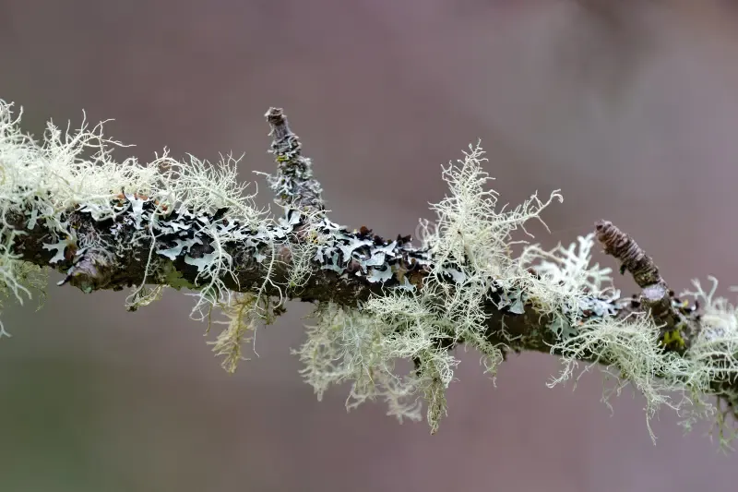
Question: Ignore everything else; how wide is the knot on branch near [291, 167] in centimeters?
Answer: 1.0

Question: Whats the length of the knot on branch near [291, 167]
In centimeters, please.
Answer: 2.4

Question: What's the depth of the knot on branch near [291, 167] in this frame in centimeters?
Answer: 15.8

